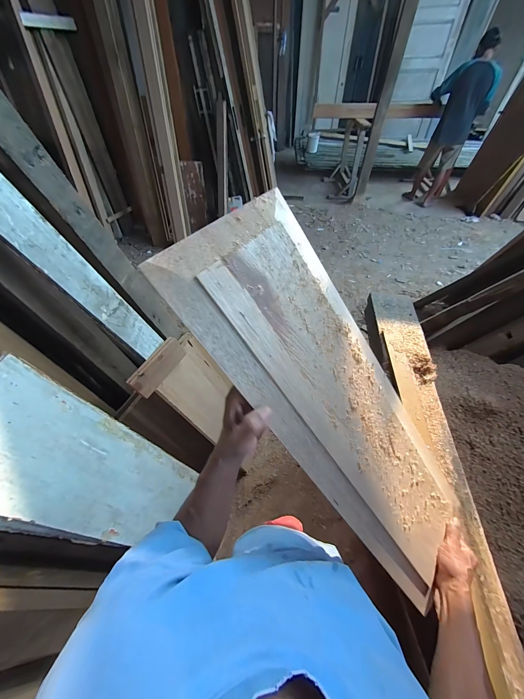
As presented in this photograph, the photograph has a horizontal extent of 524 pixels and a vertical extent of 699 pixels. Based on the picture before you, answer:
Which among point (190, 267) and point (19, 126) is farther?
point (19, 126)

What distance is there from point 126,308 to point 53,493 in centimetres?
50.4

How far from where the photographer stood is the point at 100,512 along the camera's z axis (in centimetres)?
67.4

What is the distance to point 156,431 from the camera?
976mm

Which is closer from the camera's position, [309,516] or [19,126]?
[19,126]

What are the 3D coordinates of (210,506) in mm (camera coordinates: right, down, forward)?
(-76, 230, 368)

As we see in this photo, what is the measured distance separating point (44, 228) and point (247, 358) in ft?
2.056

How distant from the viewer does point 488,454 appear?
987 mm

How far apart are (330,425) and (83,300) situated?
686 mm

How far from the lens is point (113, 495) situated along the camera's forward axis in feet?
2.350

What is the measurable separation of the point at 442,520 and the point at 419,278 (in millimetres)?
2362

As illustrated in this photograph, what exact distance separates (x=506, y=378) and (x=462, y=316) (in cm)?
43.5

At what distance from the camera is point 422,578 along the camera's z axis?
0.491m

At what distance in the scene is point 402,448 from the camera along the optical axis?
48.0 centimetres

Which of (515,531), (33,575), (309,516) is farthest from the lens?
(309,516)

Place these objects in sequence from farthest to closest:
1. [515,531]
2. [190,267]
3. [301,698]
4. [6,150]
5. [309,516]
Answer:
[309,516], [515,531], [6,150], [190,267], [301,698]

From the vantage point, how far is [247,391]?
0.331 metres

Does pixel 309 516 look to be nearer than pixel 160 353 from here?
No

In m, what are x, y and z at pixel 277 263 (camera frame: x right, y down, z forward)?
(0.022, -0.123, 0.357)

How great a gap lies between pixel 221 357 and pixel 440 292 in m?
2.301

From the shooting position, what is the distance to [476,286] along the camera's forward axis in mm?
1704

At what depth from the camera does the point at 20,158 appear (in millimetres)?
547

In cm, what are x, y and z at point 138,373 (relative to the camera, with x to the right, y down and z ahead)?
(-39.4, 7.8, 79.6)
